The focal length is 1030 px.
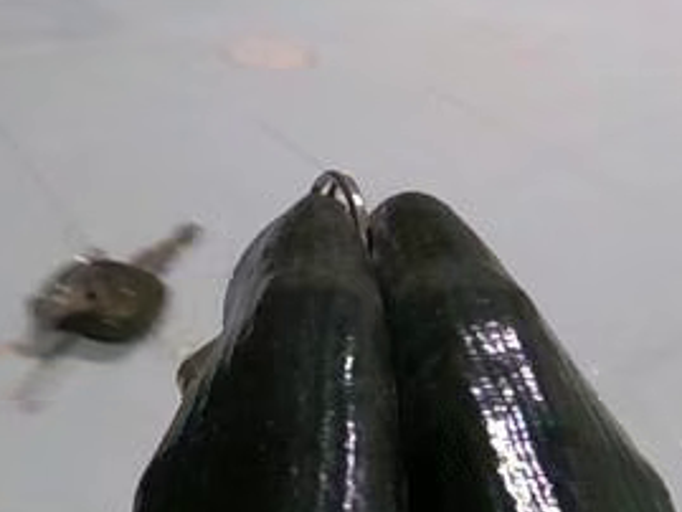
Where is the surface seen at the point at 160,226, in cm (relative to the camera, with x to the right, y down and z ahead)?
(-6.4, -1.0, 35.9)

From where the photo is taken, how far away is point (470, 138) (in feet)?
1.545

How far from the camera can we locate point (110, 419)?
0.877 feet

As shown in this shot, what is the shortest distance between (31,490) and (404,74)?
0.354 metres

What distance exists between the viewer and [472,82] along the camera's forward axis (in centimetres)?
54.2

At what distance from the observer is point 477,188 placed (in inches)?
16.66

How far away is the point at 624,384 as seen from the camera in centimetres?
31.1

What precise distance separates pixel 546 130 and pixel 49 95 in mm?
233

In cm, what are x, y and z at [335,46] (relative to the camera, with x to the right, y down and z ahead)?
(-0.3, -11.8, 57.4)

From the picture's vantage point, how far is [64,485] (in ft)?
0.805

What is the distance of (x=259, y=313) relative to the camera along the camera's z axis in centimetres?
7.1

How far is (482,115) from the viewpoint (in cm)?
50.0

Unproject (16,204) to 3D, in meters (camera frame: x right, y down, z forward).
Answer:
(-0.116, -0.019, 0.360)

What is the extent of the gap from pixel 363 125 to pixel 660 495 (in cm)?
40.9

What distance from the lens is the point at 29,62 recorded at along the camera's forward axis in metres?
0.496
